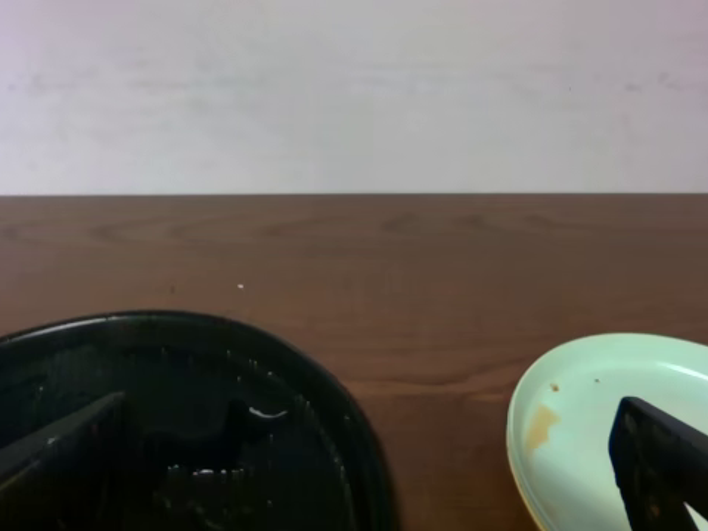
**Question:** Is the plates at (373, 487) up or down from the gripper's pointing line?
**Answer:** down

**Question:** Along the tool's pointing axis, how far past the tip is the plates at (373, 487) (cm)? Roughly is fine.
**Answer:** 11cm

